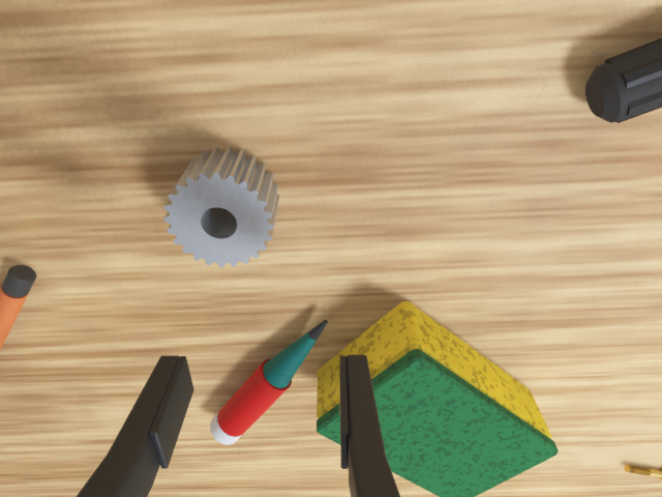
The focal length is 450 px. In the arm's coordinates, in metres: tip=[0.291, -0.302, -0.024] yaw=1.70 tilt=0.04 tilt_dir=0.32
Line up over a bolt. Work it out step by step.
Bolt: pixel (650, 472)
Spot straight below the gripper: (285, 235)
Offset right in the image ≈ 0.196 m
Offset up in the image ≈ -0.157 m
Image right, in the arm's axes = (cos(yaw), sin(yaw)) = (cos(1.70), sin(1.70)) = (-0.129, 0.992)
Image up, in the arm's axes = (-sin(yaw), cos(yaw)) = (-0.992, -0.129)
Move = offset right × image right + offset up × image up = 0.196 × (-0.129, 0.992) + (-0.157) × (-0.992, -0.129) = (0.130, 0.215) m
Target = tip + move = (0.291, -0.302) + (0.130, 0.215) = (0.421, -0.087) m
Length of the move = √(0.130² + 0.215²) = 0.251 m
Lined up before the move (within 0.02 m)? 0.251 ≥ 0.02, so no
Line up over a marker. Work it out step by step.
Marker: pixel (262, 389)
Spot straight below the gripper: (285, 235)
Offset right in the image ≈ -0.013 m
Offset up in the image ≈ -0.071 m
Image right, in the arm's axes = (cos(yaw), sin(yaw)) = (cos(1.70), sin(1.70)) = (-0.129, 0.992)
Image up, in the arm's axes = (-sin(yaw), cos(yaw)) = (-0.992, -0.129)
Move = offset right × image right + offset up × image up = -0.013 × (-0.129, 0.992) + (-0.071) × (-0.992, -0.129) = (0.072, -0.004) m
Target = tip + move = (0.291, -0.302) + (0.072, -0.004) = (0.363, -0.306) m
Length of the move = √(0.072² + (-0.004)²) = 0.072 m
Lined up before the move (within 0.02 m)? 0.072 ≥ 0.02, so no
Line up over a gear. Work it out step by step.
Gear: pixel (230, 192)
Spot straight below the gripper: (285, 235)
Offset right in the image ≈ -0.013 m
Offset up in the image ≈ 0.029 m
Image right, in the arm's axes = (cos(yaw), sin(yaw)) = (cos(1.70), sin(1.70)) = (-0.129, 0.992)
Image up, in the arm's axes = (-sin(yaw), cos(yaw)) = (-0.992, -0.129)
Move = offset right × image right + offset up × image up = -0.013 × (-0.129, 0.992) + 0.029 × (-0.992, -0.129) = (-0.027, -0.017) m
Target = tip + move = (0.291, -0.302) + (-0.027, -0.017) = (0.264, -0.319) m
Length of the move = √((-0.027)² + (-0.017)²) = 0.032 m
Lined up before the move (within 0.02 m)? 0.032 ≥ 0.02, so no
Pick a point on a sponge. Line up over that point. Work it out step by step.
Sponge: pixel (440, 407)
Spot straight below the gripper: (285, 235)
Offset right in the image ≈ 0.060 m
Offset up in the image ≈ -0.059 m
Image right, in the arm's axes = (cos(yaw), sin(yaw)) = (cos(1.70), sin(1.70)) = (-0.129, 0.992)
Image up, in the arm's axes = (-sin(yaw), cos(yaw)) = (-0.992, -0.129)
Move = offset right × image right + offset up × image up = 0.060 × (-0.129, 0.992) + (-0.059) × (-0.992, -0.129) = (0.051, 0.067) m
Target = tip + move = (0.291, -0.302) + (0.051, 0.067) = (0.342, -0.235) m
Length of the move = √(0.051² + 0.067²) = 0.084 m
Lined up before the move (within 0.02 m)? 0.084 ≥ 0.02, so no
